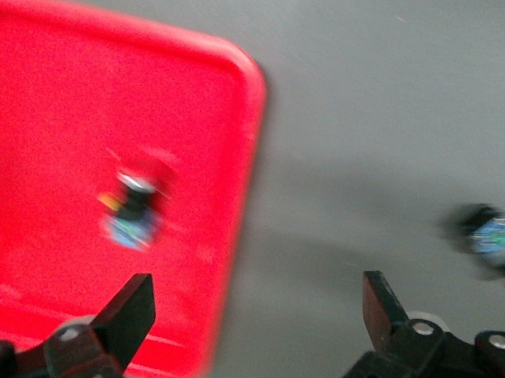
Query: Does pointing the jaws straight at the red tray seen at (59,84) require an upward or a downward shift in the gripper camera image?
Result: Up.
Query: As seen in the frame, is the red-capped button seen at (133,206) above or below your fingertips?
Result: Above.
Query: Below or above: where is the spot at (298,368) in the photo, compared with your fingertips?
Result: Below.
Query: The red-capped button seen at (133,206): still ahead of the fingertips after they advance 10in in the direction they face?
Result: No.
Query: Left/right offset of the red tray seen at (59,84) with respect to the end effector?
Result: Left 7.4in.
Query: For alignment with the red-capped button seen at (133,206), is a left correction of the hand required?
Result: Yes.
